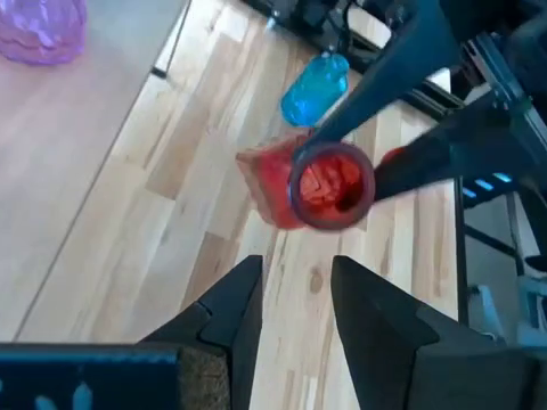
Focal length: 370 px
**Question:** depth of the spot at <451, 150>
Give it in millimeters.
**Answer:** 142 mm

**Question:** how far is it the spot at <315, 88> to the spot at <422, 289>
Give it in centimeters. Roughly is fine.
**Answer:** 33 cm

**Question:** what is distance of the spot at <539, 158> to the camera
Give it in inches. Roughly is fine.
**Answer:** 5 in

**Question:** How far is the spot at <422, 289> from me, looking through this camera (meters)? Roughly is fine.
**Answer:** 0.55 m

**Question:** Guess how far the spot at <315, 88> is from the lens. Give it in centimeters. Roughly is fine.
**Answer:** 50 cm

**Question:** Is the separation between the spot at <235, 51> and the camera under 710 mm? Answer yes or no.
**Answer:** yes

